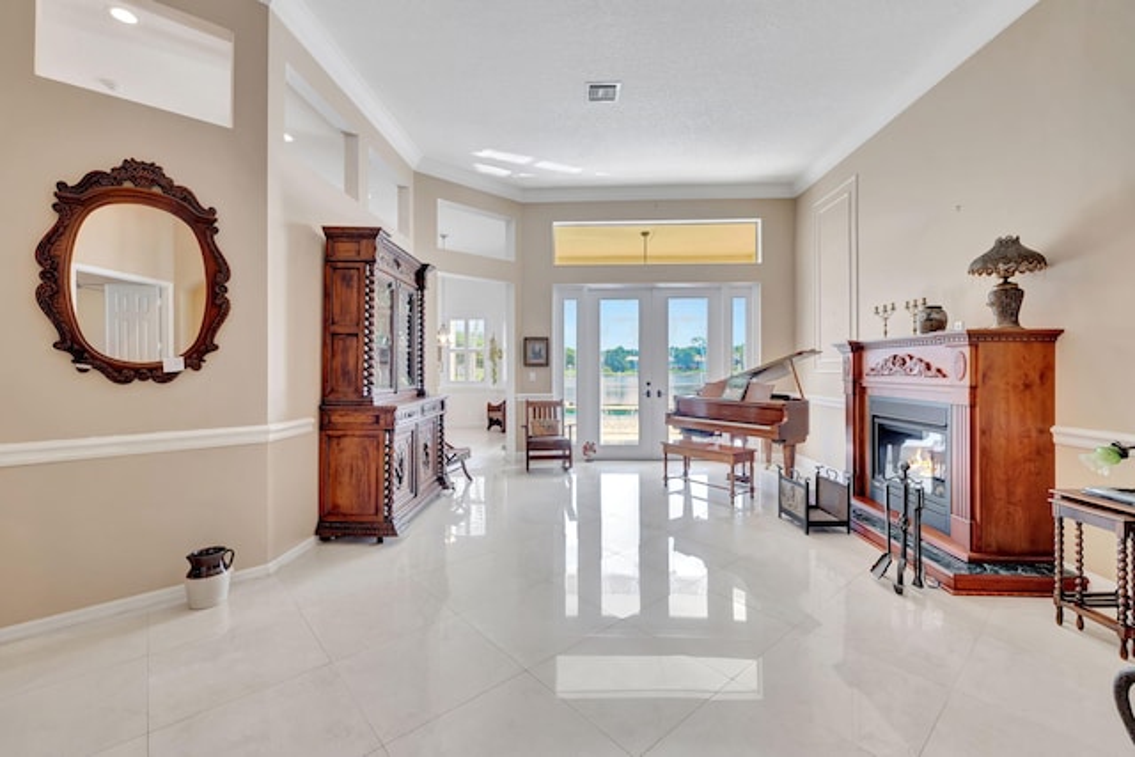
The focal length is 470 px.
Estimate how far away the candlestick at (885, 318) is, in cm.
443.6
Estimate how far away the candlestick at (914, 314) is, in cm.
395.7
